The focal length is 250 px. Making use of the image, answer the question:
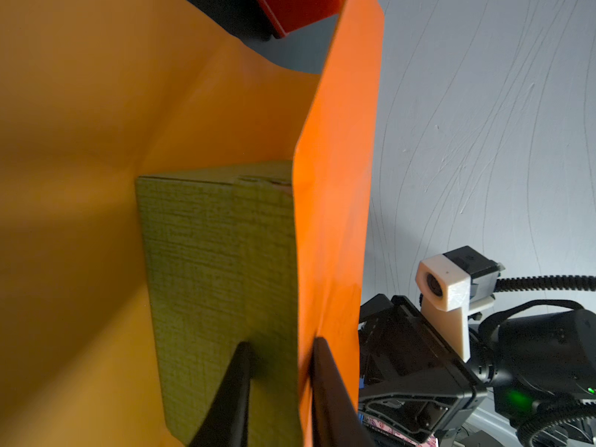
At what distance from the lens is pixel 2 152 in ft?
0.181

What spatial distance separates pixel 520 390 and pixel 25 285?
0.364 meters

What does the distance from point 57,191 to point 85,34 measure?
0.144 ft

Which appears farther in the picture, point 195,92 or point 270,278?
point 195,92

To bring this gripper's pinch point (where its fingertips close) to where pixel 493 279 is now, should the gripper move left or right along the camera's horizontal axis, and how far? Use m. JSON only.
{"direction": "right", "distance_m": 0.164}

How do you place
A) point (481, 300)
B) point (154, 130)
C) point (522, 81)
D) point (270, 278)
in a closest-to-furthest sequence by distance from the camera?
point (270, 278)
point (154, 130)
point (481, 300)
point (522, 81)

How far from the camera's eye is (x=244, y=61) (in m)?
0.135

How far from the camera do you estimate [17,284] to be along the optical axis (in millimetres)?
61

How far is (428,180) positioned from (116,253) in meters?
0.660

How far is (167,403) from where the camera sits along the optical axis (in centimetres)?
11.4

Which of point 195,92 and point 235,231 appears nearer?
point 235,231

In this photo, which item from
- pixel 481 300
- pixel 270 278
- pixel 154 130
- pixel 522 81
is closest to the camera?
pixel 270 278

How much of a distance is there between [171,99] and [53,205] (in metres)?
0.056

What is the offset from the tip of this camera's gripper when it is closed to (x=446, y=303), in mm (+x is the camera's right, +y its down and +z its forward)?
(125, 11, 115)

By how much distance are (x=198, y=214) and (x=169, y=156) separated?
0.122 ft

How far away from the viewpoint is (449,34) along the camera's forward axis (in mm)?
532

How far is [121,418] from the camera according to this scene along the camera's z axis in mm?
98

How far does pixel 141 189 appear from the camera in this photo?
0.087 m

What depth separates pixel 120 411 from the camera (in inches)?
3.80

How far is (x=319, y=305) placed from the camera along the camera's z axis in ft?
0.284

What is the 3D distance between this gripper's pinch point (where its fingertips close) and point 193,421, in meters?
0.051

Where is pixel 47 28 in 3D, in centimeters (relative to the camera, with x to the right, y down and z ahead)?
(-6.7, -4.9, 5.9)

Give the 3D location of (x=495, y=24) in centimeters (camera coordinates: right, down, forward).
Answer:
(37.6, -35.8, 50.6)

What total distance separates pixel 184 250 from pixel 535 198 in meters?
0.721

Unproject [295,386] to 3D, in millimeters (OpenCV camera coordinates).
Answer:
(-1, 42, 70)

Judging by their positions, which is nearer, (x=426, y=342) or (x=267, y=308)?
(x=267, y=308)

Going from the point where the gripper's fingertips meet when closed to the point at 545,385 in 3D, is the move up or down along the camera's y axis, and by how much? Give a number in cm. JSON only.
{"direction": "down", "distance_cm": 8.0}
